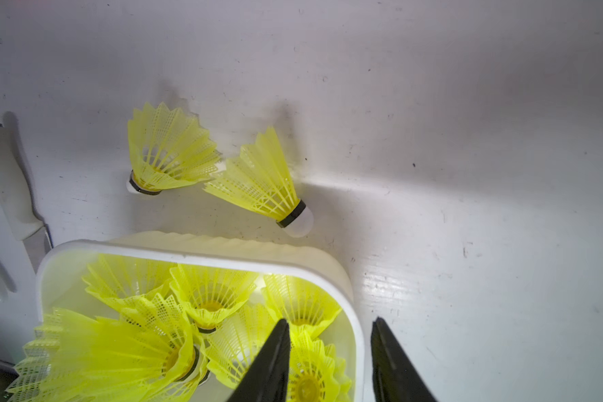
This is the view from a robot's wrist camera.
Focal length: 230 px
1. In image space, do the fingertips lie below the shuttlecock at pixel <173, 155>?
Yes
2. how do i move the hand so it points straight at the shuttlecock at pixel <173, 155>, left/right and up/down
12.2 cm left / 3.6 cm up
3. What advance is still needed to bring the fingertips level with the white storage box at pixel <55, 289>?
Approx. 6.1 cm
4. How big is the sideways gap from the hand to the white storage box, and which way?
20.3 cm left
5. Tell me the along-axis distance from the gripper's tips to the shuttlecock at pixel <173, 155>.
Approx. 11.5 cm
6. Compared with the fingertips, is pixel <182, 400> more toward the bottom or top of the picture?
Bottom
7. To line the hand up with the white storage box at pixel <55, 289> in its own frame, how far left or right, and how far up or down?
20.3 cm left / 4.4 cm down
